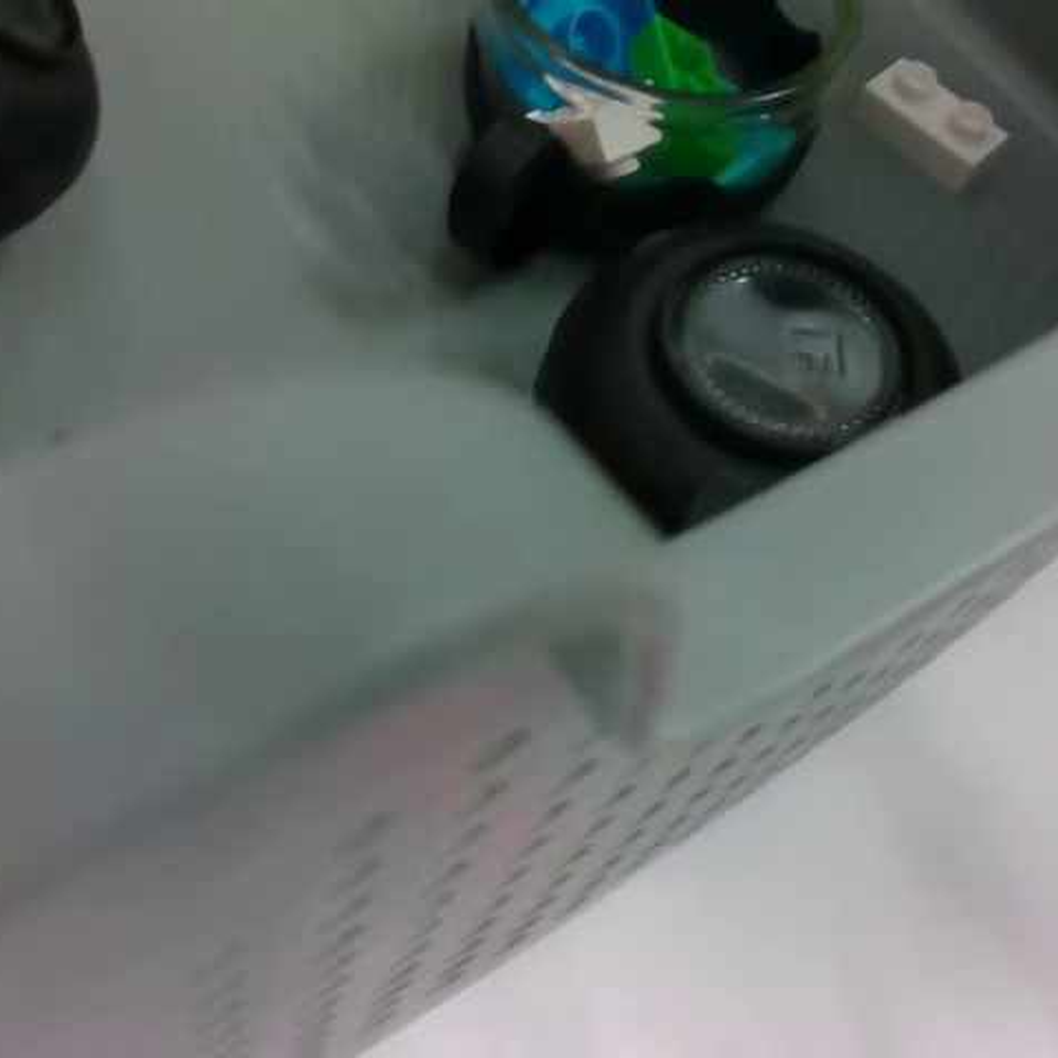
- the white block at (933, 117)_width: 19 millimetres
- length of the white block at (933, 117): 32 millimetres
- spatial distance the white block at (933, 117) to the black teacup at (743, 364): 125 millimetres
